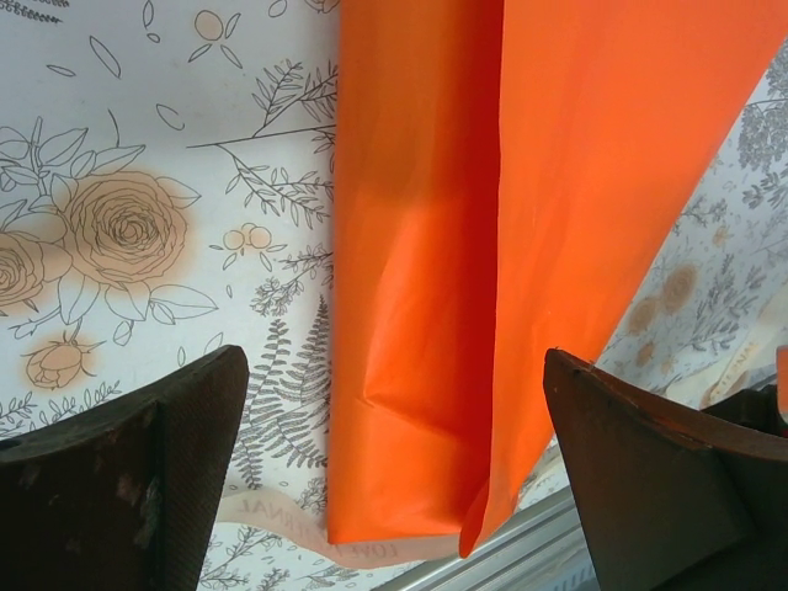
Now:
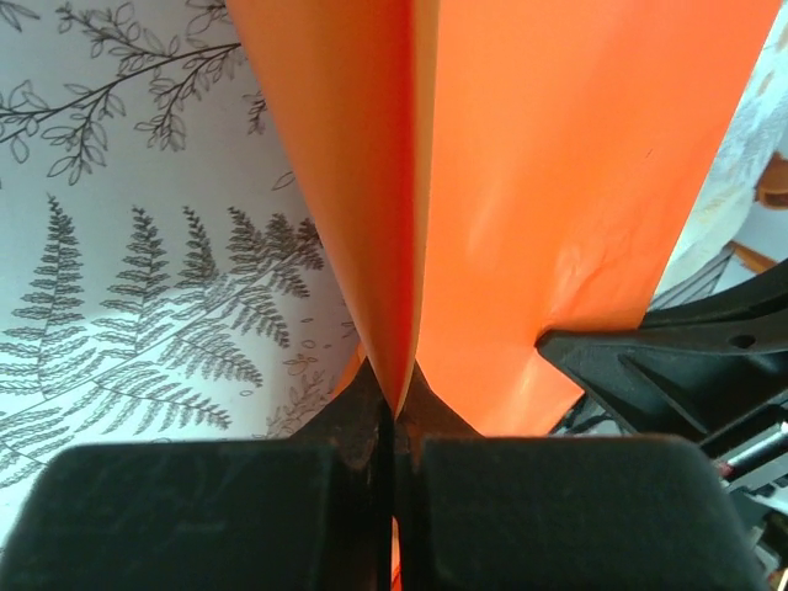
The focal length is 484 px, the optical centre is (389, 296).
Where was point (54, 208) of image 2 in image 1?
[321, 300]
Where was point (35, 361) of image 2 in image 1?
[301, 382]
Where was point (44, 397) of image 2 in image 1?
[301, 404]
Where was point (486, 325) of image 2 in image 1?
hidden
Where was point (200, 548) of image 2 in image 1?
on the gripper
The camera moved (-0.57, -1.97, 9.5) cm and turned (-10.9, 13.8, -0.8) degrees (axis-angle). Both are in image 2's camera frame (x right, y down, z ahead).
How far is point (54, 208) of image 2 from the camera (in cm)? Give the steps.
Match in image 1: (321, 300)
Lens distortion: small
Without the rotation = (321, 300) rotated by (10.9, -13.8, 0.8) degrees = (193, 202)
Disparity in x = 193 - 54 = 139 px
Pixels from centre = 193 - 389 = -196 px
Depth = (focal length * move right - pixels from centre * move ahead) / disparity = (484 * (-0.57) - (-196) * 9.5) / 139 = (-275.88 - (-1862)) / 139 = 1586.12 / 139 = 11.4 cm
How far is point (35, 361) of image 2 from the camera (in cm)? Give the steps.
Match in image 1: (301, 382)
Lens distortion: small
Without the rotation = (301, 382) rotated by (10.9, -13.8, 0.8) degrees = (174, 289)
Disparity in x = 174 - 35 = 139 px
Pixels from centre = 174 - 389 = -215 px
Depth = (focal length * move right - pixels from centre * move ahead) / disparity = (484 * (-0.57) - (-215) * 9.5) / 139 = (-275.88 - (-2042.5)) / 139 = 1766.62 / 139 = 12.7 cm
